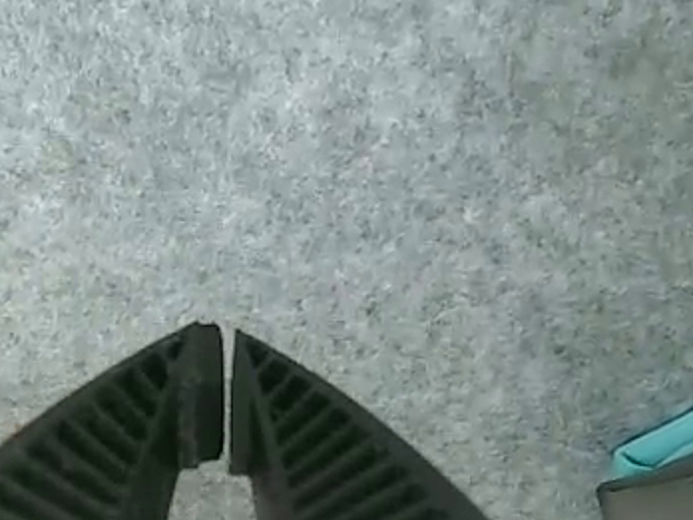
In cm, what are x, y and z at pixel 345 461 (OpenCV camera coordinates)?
(0.0, 2.3, 10.6)

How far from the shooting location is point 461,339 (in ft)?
0.847

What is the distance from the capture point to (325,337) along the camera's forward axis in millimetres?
253

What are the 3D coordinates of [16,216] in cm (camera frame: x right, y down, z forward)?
(-8.7, -1.1, 23.1)

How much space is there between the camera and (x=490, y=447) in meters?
0.272

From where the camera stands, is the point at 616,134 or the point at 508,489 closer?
the point at 616,134

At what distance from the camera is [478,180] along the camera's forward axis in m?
0.241

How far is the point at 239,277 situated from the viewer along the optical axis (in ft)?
0.800

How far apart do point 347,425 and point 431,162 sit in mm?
135

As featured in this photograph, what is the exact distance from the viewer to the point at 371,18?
22.2 cm

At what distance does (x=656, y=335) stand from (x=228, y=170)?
13.1cm

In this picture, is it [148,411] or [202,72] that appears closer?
[148,411]

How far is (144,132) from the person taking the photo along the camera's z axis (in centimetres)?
22.7

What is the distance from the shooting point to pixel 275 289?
24.6 cm

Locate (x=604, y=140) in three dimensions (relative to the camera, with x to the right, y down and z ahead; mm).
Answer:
(68, -32, 241)

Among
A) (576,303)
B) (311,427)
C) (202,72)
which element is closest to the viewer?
(311,427)

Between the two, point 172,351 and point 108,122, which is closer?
point 172,351

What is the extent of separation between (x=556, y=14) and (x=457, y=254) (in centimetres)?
6.8

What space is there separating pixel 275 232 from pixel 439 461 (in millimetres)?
86

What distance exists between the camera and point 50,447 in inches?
3.97

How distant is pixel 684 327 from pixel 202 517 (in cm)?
14.9

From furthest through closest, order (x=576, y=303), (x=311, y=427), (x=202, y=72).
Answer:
(x=576, y=303) > (x=202, y=72) > (x=311, y=427)

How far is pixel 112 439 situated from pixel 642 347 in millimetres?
194
